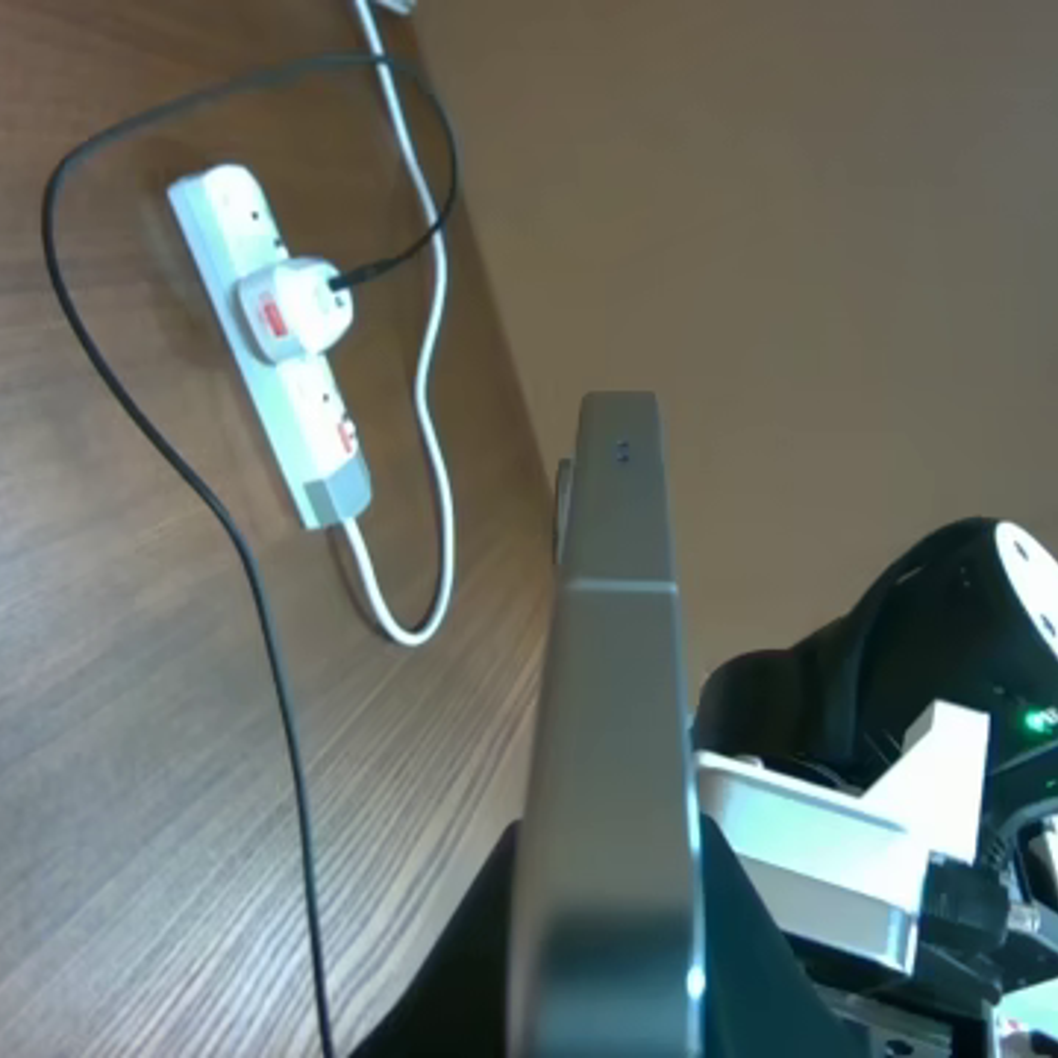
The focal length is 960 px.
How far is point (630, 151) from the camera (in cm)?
86.8
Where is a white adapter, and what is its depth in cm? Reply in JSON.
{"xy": [283, 310], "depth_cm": 49.2}
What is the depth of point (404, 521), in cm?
67.6
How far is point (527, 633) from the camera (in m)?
0.858
